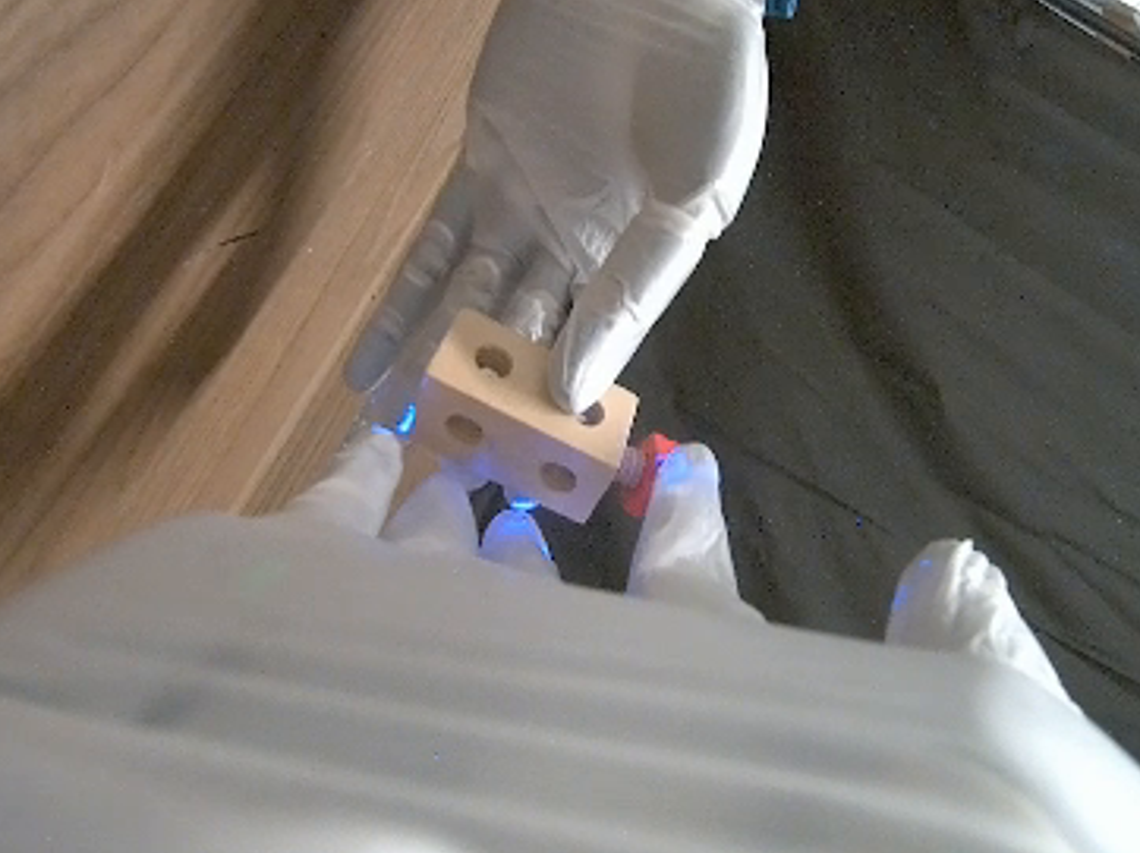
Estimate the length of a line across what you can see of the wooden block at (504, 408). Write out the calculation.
True span ~ 6.3 cm
Edge pixels: (430, 369), (617, 467)
Apparent span = sqrt((617 - 430)**2 + (467 - 369)**2) = 211 px
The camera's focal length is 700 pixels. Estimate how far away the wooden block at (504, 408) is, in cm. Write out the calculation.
Distance from the camera = focal length * true span / apparent span = 700 * 6.3 / 211 = 20.9 cm
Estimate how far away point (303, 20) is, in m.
0.265
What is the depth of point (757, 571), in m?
0.735
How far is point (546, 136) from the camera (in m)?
0.259
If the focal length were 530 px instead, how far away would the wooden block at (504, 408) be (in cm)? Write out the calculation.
Distance from the camera = focal length * true span / apparent span = 530 * 6.3 / 211 = 15.8 cm
